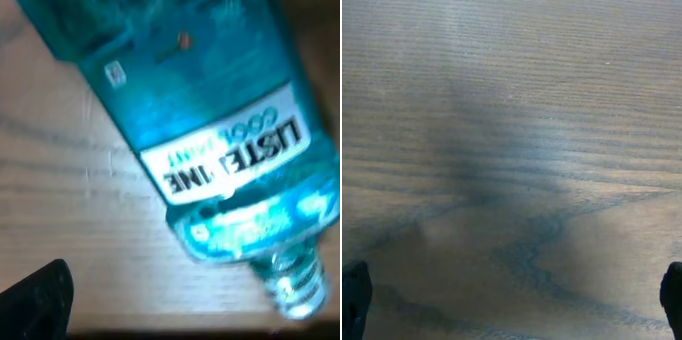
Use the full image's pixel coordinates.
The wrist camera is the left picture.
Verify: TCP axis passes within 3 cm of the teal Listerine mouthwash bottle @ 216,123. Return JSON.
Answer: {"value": false}
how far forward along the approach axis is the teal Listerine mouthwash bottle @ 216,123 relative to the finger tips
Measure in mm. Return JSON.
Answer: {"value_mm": 24}
